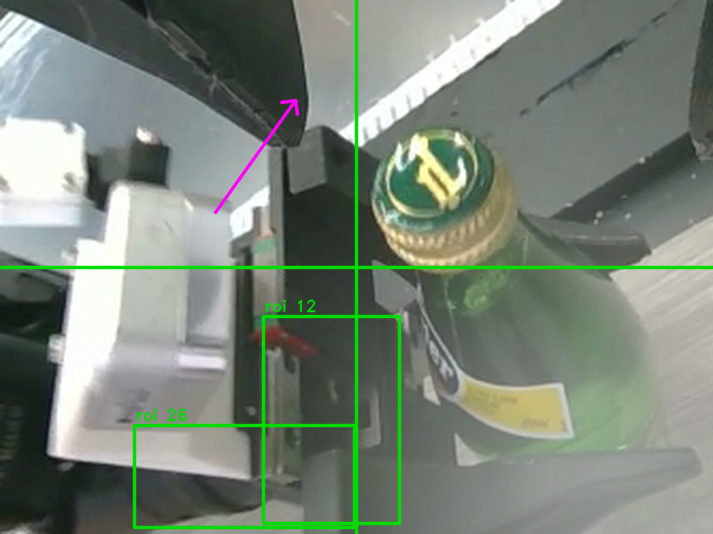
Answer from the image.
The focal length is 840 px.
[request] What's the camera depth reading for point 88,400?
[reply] Roughly 17.4 cm
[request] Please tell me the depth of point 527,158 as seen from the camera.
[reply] Roughly 38.2 cm
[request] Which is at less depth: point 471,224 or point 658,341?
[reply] Point 471,224
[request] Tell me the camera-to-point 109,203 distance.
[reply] Roughly 17.8 cm
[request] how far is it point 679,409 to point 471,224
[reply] Roughly 17.6 cm
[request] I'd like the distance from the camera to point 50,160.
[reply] Roughly 18.5 cm
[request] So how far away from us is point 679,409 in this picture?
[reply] Roughly 29.7 cm
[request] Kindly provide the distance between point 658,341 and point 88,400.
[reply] Roughly 21.7 cm
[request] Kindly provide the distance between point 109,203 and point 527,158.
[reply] Roughly 24.5 cm
